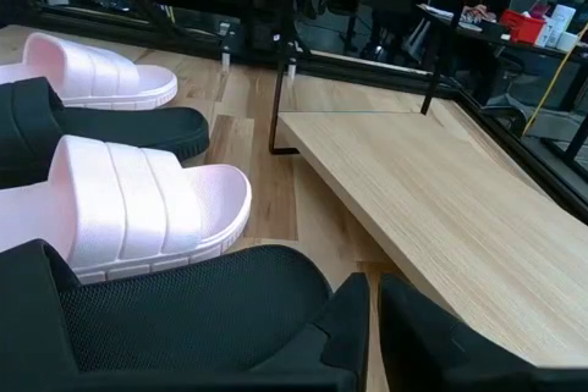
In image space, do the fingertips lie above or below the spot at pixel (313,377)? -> Above.
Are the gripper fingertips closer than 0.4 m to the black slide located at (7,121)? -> Yes.
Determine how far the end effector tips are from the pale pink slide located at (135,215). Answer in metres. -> 0.18 m.
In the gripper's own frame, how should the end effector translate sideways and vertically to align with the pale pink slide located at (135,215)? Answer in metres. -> 0.13 m left; 0.02 m down.
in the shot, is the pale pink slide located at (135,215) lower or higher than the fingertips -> Higher.
